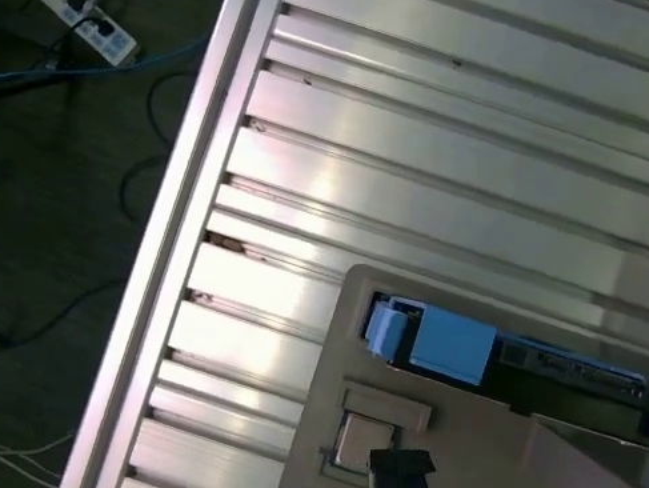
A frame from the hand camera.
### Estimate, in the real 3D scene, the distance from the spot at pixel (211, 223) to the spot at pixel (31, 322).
104.9cm

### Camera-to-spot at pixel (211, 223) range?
35.3cm

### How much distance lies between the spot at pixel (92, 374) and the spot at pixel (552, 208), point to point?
112.8cm

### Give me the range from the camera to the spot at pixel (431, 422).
32.2cm

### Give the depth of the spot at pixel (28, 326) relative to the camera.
120.8cm

